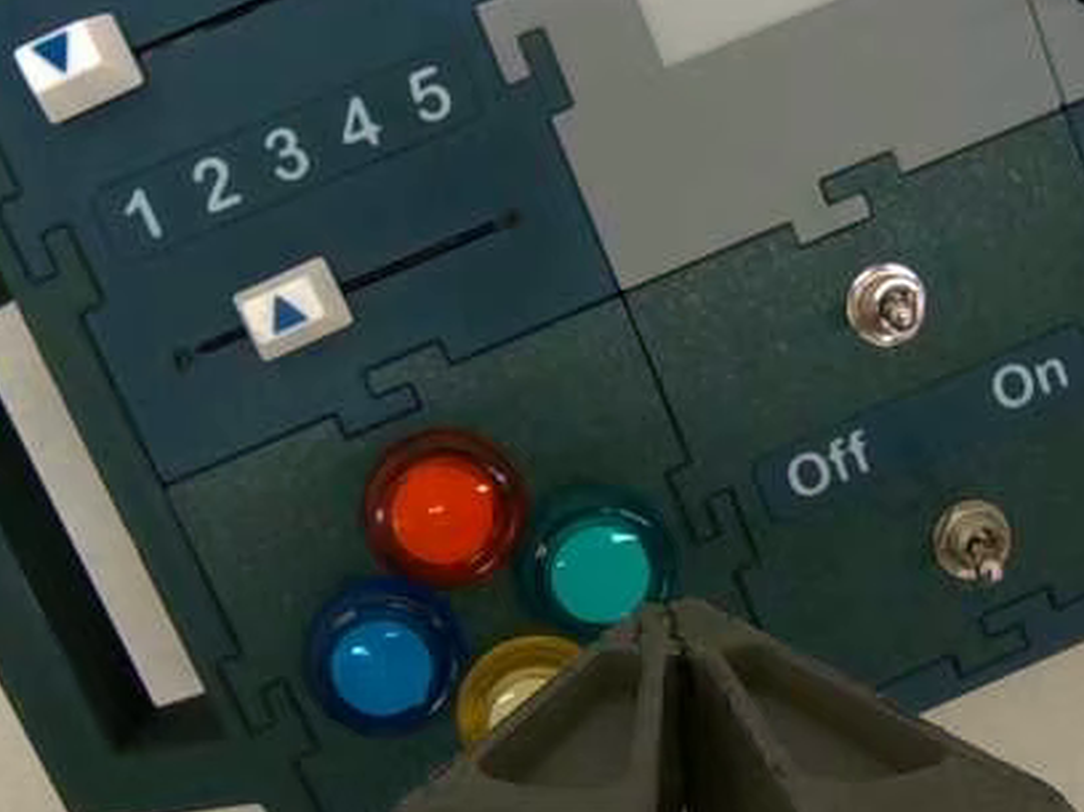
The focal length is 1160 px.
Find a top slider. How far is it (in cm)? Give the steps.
Position in the image: (78, 65)
Endpoints: (30, 88), (127, 45)
Size in the image = √((127 − 30)² + (88 − 45)²) = 106 px
True size ≈ 1.9 cm
Distance from the camera = focal length × true size / size in the image = 1160 × 1.9 / 106 = 20.8 cm
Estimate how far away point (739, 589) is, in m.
0.243
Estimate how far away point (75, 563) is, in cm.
24.5
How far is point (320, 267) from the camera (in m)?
0.220
